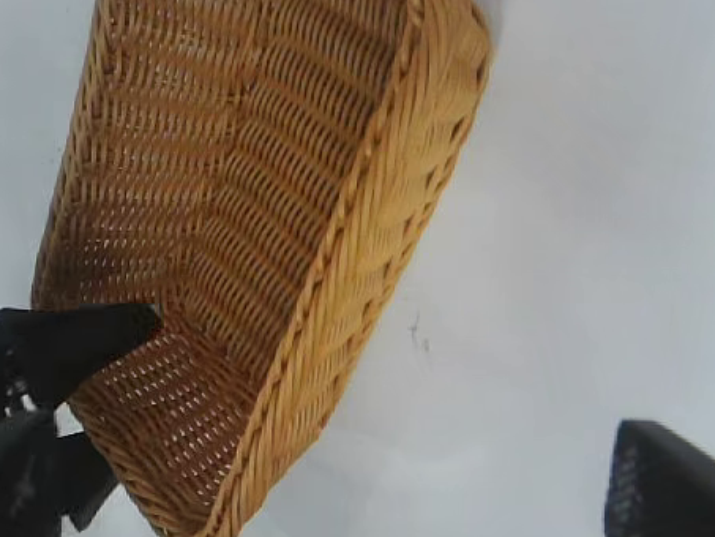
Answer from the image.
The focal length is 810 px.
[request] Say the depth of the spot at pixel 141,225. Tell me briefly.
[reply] From where the picture was taken, the spot at pixel 141,225 is about 0.43 metres away.
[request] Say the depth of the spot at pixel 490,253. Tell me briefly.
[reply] From where the picture was taken, the spot at pixel 490,253 is about 0.33 metres away.
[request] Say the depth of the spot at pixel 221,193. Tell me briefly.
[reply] From where the picture was taken, the spot at pixel 221,193 is about 0.43 metres away.
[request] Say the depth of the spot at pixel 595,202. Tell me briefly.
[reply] From where the picture was taken, the spot at pixel 595,202 is about 0.30 metres away.
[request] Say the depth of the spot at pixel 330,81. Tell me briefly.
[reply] From where the picture was taken, the spot at pixel 330,81 is about 0.38 metres away.
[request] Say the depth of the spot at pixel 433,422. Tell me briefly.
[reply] From where the picture was taken, the spot at pixel 433,422 is about 0.36 metres away.
